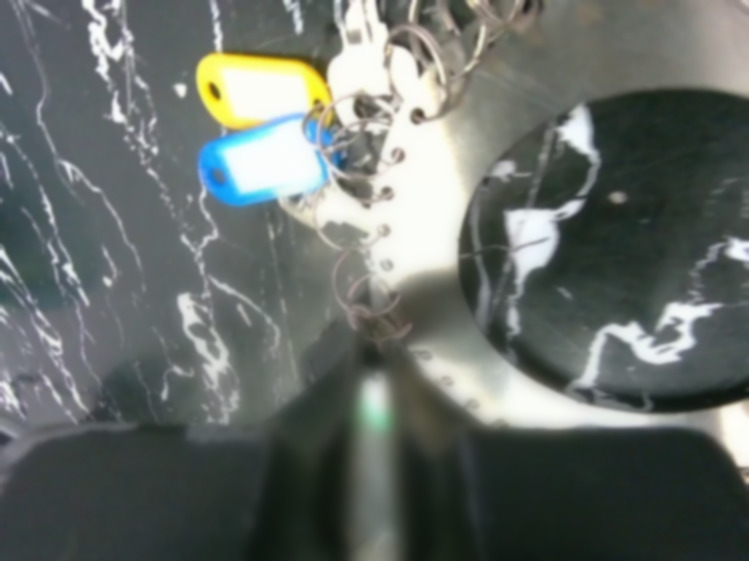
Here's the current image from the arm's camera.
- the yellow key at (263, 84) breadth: 1.8 cm
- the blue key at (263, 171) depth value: 13.9 cm
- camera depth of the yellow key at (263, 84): 13.0 cm
